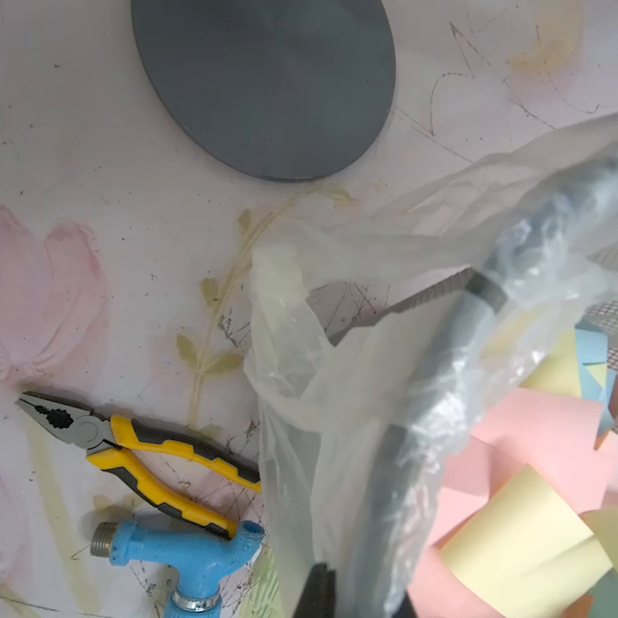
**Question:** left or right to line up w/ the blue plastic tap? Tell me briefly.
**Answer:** Should be left.

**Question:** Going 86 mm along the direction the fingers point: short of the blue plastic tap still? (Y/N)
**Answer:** Y

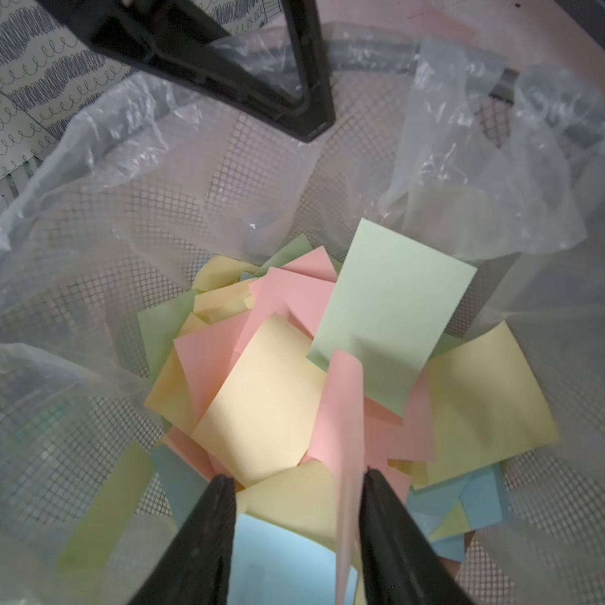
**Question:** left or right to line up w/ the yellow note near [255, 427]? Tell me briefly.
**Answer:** Should be left.

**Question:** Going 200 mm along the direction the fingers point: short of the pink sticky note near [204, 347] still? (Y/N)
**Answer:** N

